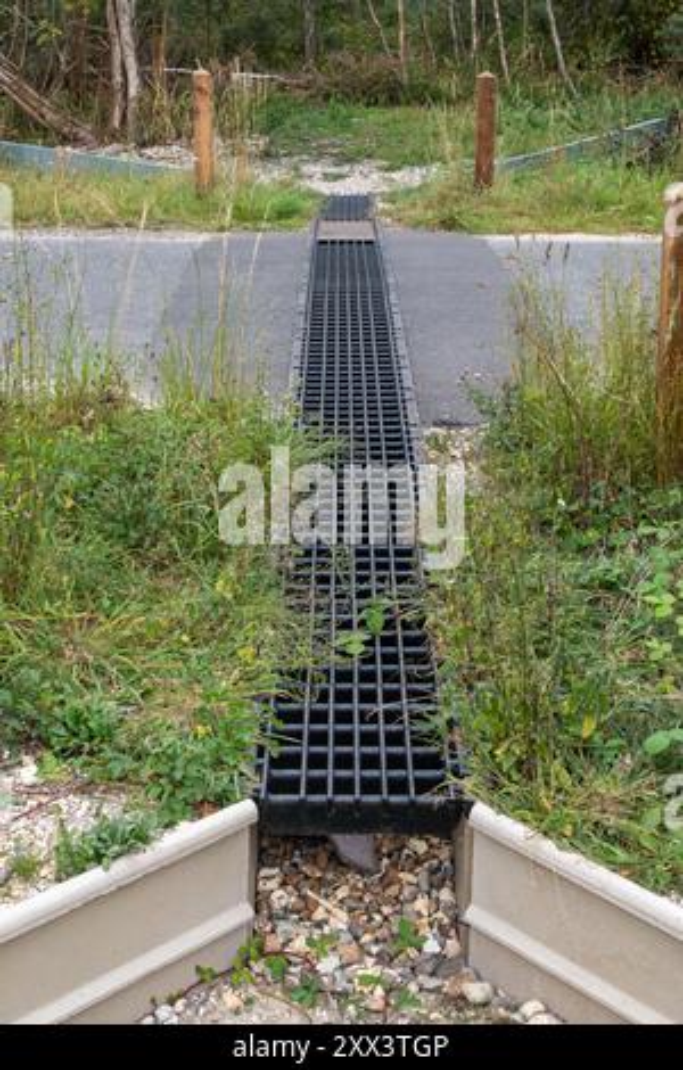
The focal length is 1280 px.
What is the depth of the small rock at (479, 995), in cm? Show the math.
Opposite edges: (461, 993), (494, 993)
Actual span ≈ 5.8 cm
Apparent span = 494 - 461 = 33 px
Depth = focal length * actual span / apparent span = 1280 * 5.8 / 33 = 225.0 cm
